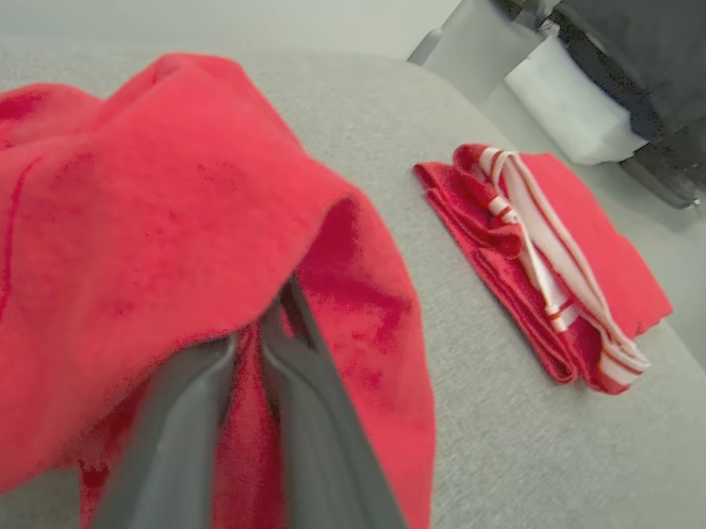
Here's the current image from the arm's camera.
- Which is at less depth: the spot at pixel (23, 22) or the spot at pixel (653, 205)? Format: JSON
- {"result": "spot at pixel (23, 22)"}
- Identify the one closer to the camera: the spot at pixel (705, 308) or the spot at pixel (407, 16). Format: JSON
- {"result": "spot at pixel (407, 16)"}
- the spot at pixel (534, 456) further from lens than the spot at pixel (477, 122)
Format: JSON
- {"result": false}
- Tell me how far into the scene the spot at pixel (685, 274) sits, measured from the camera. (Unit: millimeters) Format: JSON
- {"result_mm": 1618}
